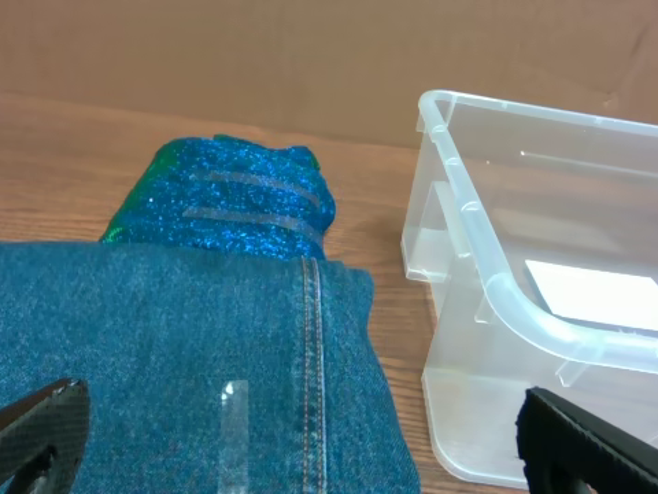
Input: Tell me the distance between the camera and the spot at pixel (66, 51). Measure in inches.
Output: 21.7 inches
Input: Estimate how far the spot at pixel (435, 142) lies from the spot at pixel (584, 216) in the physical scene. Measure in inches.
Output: 8.5 inches
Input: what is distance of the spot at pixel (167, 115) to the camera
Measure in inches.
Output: 23.1 inches
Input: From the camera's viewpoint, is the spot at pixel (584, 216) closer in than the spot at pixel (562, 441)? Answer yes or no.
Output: No
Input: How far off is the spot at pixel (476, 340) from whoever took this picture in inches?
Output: 8.7 inches
